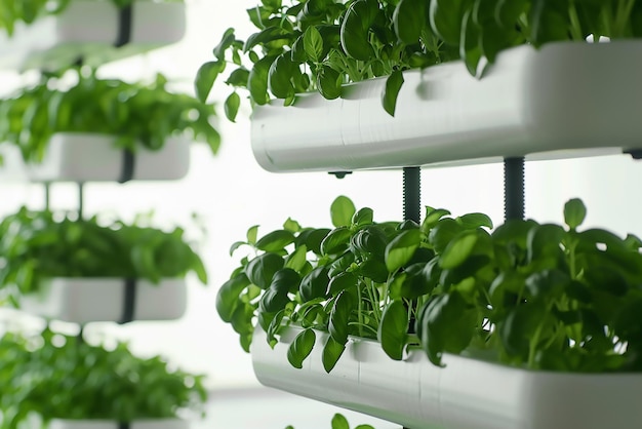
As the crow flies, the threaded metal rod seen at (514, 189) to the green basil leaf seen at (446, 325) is 0.8 feet.
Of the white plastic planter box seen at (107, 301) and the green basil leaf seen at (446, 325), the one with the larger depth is the white plastic planter box.
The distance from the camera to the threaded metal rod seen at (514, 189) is 4.9 feet.
